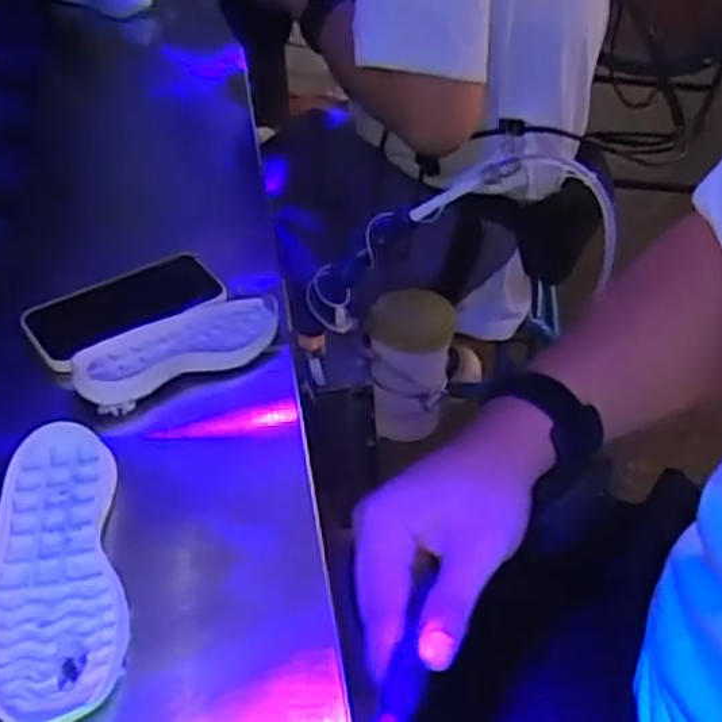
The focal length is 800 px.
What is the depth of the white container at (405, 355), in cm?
75.3
